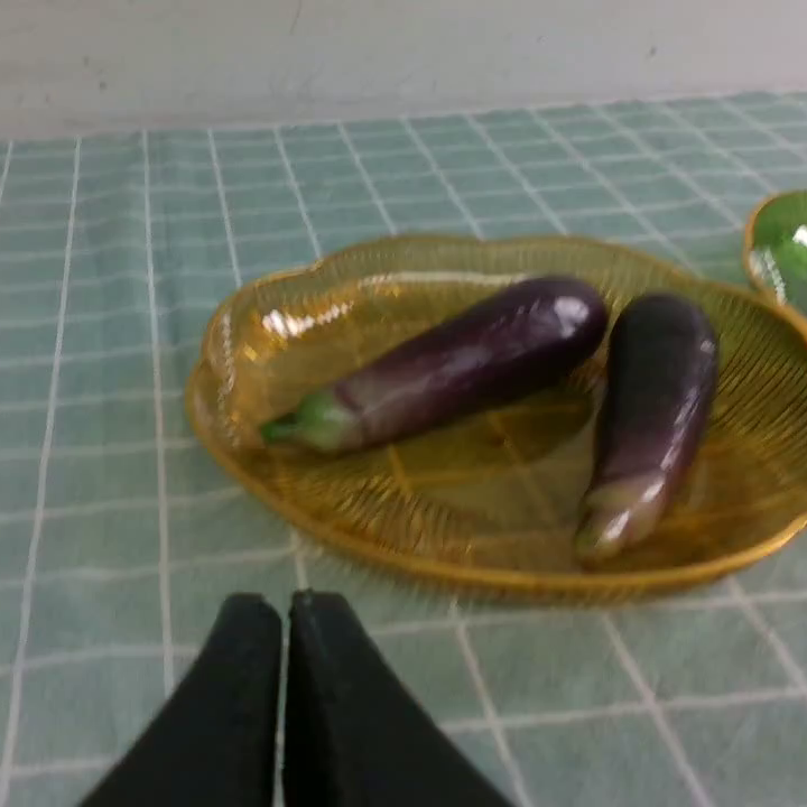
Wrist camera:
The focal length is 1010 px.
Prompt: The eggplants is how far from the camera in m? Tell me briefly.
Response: Relative to the camera, the eggplants sits at a depth of 0.407m.

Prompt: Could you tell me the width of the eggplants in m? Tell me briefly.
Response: The width of the eggplants is 0.039m.

